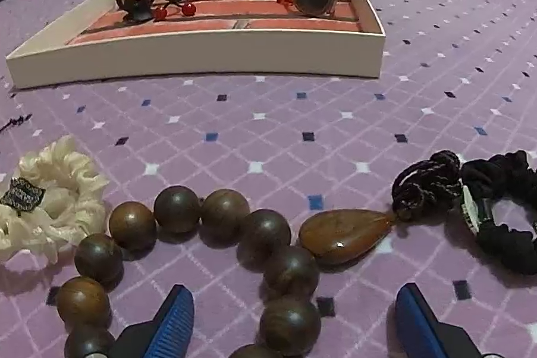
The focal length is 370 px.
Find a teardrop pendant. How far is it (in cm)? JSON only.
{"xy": [342, 233], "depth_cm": 13.7}
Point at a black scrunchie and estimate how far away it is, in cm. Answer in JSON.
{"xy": [529, 219], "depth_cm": 14.9}
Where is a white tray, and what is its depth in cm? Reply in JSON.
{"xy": [196, 57], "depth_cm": 25.1}
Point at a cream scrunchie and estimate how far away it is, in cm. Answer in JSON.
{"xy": [38, 201], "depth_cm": 14.3}
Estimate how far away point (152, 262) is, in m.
0.137
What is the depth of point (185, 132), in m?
0.203
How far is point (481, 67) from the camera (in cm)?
27.8
